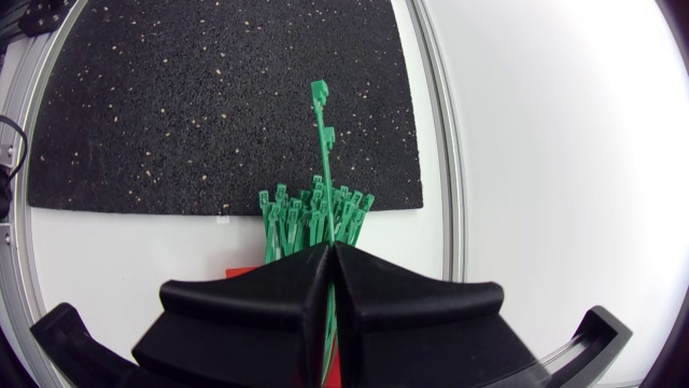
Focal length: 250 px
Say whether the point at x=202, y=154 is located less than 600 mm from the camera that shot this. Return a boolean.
True

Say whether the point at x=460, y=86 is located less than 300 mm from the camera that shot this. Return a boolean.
False

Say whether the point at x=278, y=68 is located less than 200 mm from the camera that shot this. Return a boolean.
False

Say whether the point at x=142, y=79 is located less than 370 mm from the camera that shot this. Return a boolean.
True

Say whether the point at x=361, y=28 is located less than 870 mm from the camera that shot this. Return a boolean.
True

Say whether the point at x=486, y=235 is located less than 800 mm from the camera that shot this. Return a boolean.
True

